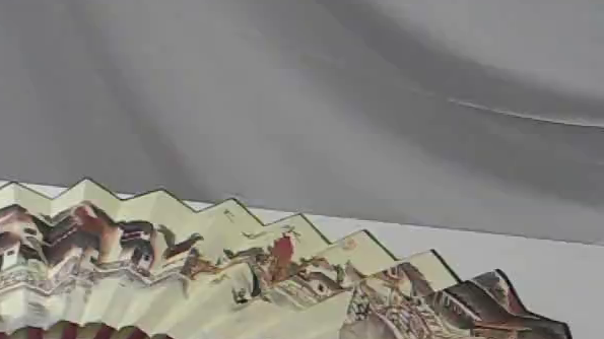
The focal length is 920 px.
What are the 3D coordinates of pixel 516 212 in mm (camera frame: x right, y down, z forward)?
(353, 72, 1551)

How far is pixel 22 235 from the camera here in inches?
23.91

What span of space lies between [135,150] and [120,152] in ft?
0.083

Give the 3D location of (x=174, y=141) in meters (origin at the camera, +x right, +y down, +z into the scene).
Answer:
(-0.209, -0.046, 1.487)

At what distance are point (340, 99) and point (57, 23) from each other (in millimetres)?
462

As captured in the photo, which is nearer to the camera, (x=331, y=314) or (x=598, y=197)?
(x=331, y=314)

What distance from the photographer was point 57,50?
142.3 centimetres

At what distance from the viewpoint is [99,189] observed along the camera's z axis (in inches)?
26.95

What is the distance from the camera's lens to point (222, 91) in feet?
4.815

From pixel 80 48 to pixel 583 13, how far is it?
0.776 m

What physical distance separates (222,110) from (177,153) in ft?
0.346

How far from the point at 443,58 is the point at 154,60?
45.3 cm

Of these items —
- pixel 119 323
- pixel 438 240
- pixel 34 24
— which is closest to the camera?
pixel 119 323

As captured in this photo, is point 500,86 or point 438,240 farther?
point 500,86

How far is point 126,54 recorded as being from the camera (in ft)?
4.712

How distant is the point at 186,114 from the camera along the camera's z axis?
147.4 centimetres

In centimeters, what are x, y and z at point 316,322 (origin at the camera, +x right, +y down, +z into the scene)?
(0.8, 8.8, 53.1)

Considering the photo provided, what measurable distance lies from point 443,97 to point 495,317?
963mm

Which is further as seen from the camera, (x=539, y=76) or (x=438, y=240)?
(x=539, y=76)

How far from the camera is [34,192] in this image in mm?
677

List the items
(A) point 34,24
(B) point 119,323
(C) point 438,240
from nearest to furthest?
(B) point 119,323 < (C) point 438,240 < (A) point 34,24

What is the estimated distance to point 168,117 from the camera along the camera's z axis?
147.4cm

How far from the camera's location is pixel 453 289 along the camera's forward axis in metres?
0.573
